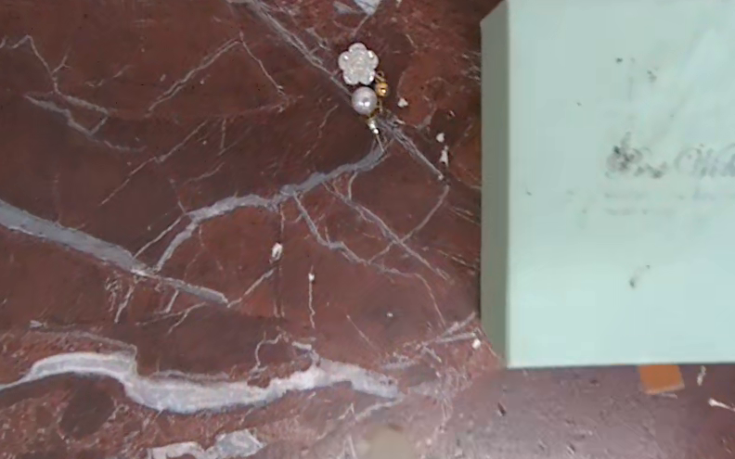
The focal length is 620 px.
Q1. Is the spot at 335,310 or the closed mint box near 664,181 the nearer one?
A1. the closed mint box near 664,181

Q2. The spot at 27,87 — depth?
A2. 18.9 centimetres

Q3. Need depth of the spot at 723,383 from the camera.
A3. 20.4 centimetres

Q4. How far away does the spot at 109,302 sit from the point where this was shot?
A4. 19.9 centimetres

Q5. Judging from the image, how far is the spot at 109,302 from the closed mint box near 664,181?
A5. 16.4 centimetres

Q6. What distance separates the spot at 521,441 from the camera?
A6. 20.6 centimetres

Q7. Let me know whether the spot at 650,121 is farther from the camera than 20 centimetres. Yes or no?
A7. no

